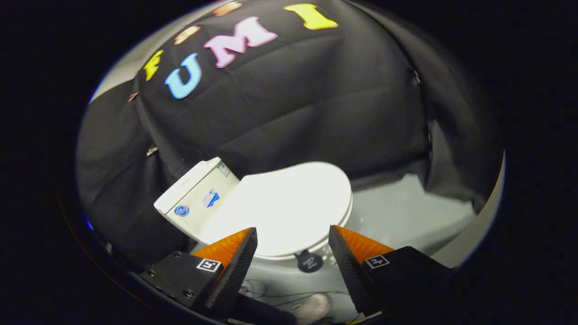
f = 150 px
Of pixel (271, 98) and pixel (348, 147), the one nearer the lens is pixel (271, 98).
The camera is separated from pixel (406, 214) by 494mm.
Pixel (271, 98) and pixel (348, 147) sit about 451mm from each other.
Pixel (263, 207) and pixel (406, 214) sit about 621mm from each other.
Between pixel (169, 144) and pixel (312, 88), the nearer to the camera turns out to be pixel (312, 88).
